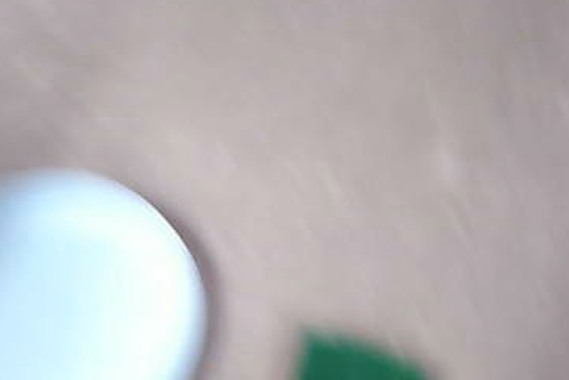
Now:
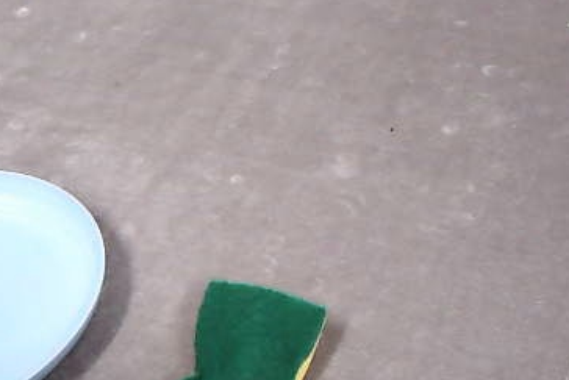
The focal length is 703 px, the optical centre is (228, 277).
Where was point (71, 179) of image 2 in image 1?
[157, 180]
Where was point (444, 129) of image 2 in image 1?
[568, 122]
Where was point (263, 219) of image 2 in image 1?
[360, 238]
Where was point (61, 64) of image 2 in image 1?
[141, 29]
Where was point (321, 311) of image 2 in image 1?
[423, 377]
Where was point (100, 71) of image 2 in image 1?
[183, 38]
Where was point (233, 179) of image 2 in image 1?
[328, 184]
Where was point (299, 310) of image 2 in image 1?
[400, 376]
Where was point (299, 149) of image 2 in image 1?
[401, 147]
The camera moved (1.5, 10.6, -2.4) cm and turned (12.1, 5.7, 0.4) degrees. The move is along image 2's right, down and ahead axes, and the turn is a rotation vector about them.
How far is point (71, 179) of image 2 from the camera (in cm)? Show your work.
Match in image 1: (157, 180)
Lens distortion: small
Corrected for the turn = (157, 180) rotated by (-12.1, -5.7, -0.4) degrees = (86, 330)
Shift in y = 330 - 179 = 151 px
Pixels from centre = 330 - 277 = 53 px
Depth = (focal length * move down - pixels from centre * move ahead) / shift = (703 * 10.6 - 53 * (-2.4)) / 151 = (7451.8 - (-127.2)) / 151 = 7579 / 151 = 50.2 cm
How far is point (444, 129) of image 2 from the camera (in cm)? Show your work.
Match in image 1: (568, 122)
Lens distortion: small
Corrected for the turn = (568, 122) rotated by (-12.1, -5.7, -0.4) degrees = (478, 274)
Shift in y = 274 - 129 = 145 px
Pixels from centre = 274 - 277 = -3 px
Depth = (focal length * move down - pixels from centre * move ahead) / shift = (703 * 10.6 - (-3) * (-2.4)) / 145 = (7451.8 - 7.2) / 145 = 7444.6 / 145 = 51.3 cm
